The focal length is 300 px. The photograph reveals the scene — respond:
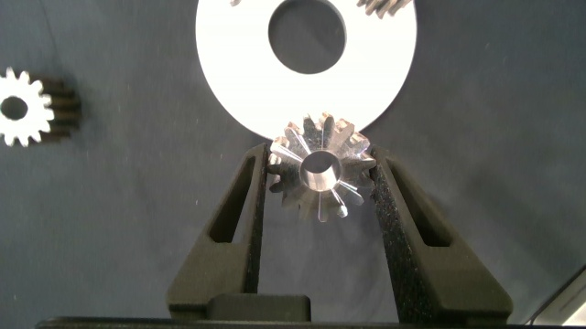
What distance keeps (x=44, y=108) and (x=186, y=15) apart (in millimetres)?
97

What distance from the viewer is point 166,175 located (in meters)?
0.20

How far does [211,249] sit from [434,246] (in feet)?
0.20

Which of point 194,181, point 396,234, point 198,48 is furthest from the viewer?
point 194,181

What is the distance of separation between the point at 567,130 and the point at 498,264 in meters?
0.11

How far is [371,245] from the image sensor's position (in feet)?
0.72

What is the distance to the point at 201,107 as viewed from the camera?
19.3 cm

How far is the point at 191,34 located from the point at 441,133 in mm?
180

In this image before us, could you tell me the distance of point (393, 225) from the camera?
9.3cm

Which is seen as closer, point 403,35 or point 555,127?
point 403,35

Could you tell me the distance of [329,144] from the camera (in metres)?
0.11

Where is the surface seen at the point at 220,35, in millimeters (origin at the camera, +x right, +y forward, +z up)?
(-44, 180, 79)

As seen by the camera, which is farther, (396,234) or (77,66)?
(77,66)

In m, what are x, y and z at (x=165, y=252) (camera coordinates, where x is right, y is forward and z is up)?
(-0.090, 0.208, -0.062)

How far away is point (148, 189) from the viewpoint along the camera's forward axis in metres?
0.20

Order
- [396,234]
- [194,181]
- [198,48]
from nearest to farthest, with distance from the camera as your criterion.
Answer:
[396,234]
[198,48]
[194,181]

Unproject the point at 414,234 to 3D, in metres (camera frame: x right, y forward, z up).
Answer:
(0.033, 0.081, -0.019)

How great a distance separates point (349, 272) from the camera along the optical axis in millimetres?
221

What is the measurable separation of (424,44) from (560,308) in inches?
9.27

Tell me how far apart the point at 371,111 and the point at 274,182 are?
104 millimetres

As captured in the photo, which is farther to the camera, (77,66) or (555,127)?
(555,127)

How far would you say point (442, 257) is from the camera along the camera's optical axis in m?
0.07

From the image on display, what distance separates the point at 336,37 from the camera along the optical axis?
0.626ft
